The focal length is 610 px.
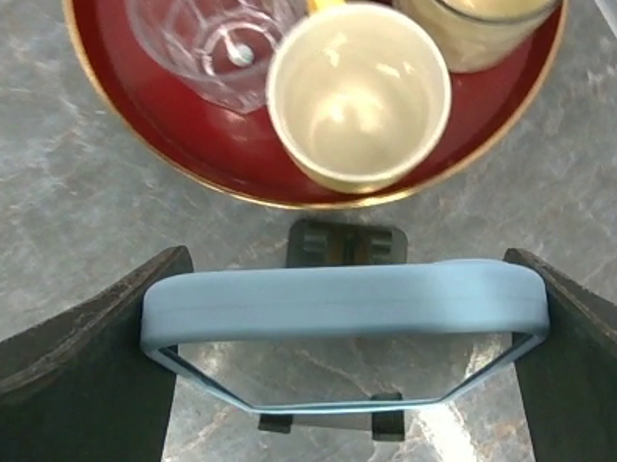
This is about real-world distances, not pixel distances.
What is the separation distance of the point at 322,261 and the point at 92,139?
0.16 metres

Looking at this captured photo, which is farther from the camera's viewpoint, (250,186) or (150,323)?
(250,186)

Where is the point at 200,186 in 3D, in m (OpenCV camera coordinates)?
(-0.064, -0.027, 0.370)

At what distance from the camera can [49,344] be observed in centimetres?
9.3

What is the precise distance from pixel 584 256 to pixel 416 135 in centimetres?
14.3

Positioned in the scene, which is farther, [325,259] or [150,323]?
[325,259]

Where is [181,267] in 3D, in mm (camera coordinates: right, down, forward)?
(-28, 8, 142)

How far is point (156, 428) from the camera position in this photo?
0.12m

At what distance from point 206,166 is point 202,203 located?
0.90 inches

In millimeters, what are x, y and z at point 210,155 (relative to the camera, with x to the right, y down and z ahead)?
(-58, -45, 366)

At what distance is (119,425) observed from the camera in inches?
4.15

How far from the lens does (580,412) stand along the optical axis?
0.10 metres

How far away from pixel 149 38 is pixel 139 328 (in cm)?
21.5

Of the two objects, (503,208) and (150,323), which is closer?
(150,323)

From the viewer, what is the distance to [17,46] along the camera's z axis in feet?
1.25

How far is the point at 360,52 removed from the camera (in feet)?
0.97

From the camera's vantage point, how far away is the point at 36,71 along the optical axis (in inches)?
14.90

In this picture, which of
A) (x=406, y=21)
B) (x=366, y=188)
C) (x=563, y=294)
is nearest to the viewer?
(x=563, y=294)

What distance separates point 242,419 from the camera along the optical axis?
359 millimetres

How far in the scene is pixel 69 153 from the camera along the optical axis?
0.37m

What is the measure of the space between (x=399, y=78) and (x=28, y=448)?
26.3cm

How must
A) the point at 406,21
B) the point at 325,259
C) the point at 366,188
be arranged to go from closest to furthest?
1. the point at 406,21
2. the point at 366,188
3. the point at 325,259

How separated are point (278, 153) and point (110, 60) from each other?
11.7cm
